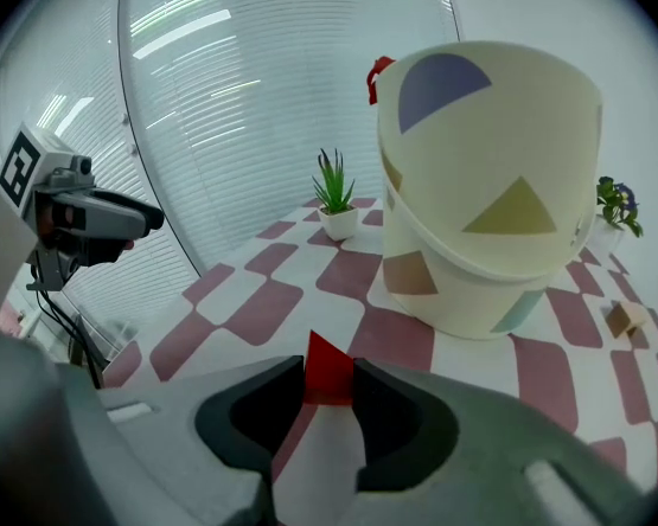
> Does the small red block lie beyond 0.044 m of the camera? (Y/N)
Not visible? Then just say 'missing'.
Y
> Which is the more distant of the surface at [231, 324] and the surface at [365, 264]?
surface at [365, 264]
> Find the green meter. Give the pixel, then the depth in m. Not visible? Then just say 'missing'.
missing
